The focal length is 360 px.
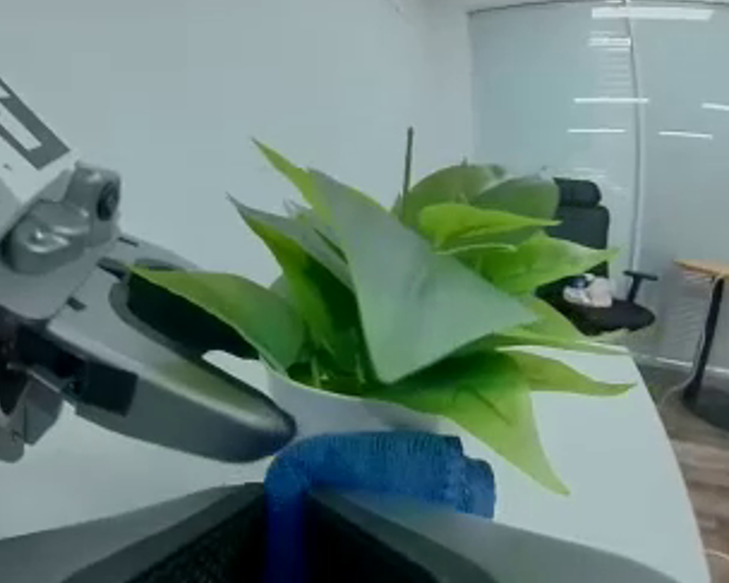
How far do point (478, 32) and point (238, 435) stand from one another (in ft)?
9.69

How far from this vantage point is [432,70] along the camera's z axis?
2384 mm

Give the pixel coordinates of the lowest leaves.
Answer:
(413, 291)

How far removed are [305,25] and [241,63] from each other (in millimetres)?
419

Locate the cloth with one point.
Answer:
(365,466)

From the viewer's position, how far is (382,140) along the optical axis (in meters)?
1.76

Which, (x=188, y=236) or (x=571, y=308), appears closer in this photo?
(x=188, y=236)

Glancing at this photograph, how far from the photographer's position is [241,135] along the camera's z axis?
96.2 centimetres

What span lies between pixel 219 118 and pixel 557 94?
225.4cm

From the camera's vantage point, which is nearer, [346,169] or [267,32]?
[267,32]

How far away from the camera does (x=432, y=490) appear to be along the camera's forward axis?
106 millimetres

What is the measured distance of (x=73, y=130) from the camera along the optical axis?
0.55 meters

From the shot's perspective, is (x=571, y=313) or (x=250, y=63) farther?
(x=571, y=313)

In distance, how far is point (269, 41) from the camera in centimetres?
102.1

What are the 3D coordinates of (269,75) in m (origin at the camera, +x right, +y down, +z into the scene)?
(-0.280, -0.692, 1.037)

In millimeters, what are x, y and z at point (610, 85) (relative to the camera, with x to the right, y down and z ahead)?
(1606, -1297, 2010)

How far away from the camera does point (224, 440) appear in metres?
0.10

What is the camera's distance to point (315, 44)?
1.23 metres

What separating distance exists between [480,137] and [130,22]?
228.2 centimetres
